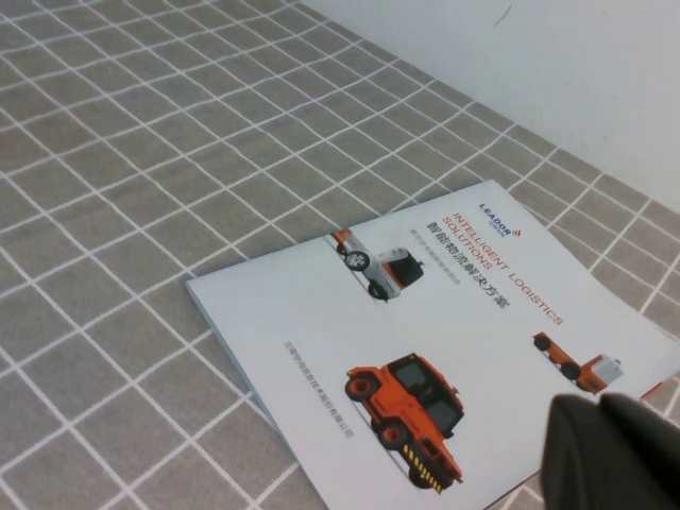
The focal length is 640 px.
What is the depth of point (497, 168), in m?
0.599
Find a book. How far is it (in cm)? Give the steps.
Position in the image: (426, 341)
Edges: (367, 222), (535, 472)
Span in pixels = √((535 - 367)² + (472 - 222)²) = 301 px
Physical span ≈ 21.3 cm
Distance from the camera = focal length · physical span / span in pixels = 640 · 21.3 / 301 = 45.3 cm
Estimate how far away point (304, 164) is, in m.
0.531
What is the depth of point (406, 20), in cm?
68.2
